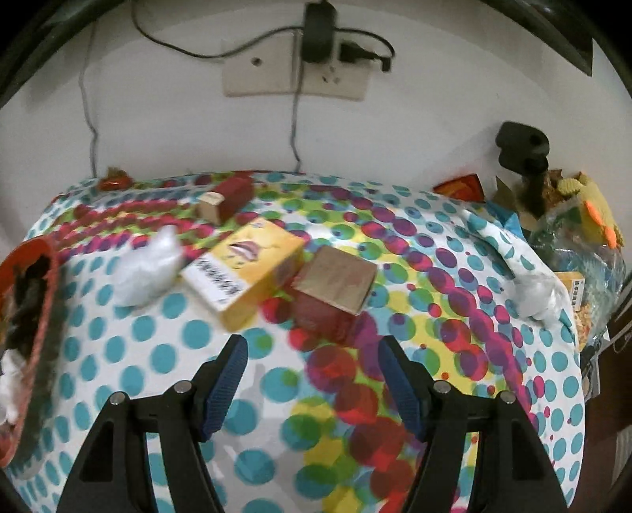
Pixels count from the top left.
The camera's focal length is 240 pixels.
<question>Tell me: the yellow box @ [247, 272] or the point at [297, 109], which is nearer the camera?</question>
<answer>yellow box @ [247, 272]</answer>
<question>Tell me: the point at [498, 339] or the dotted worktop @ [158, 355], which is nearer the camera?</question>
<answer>dotted worktop @ [158, 355]</answer>
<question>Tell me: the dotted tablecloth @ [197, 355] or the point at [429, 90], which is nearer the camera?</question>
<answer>dotted tablecloth @ [197, 355]</answer>
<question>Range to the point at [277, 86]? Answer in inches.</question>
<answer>8.7</answer>
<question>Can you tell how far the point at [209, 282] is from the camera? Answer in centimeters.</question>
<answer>15.5</answer>
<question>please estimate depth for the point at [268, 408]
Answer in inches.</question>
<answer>5.2</answer>
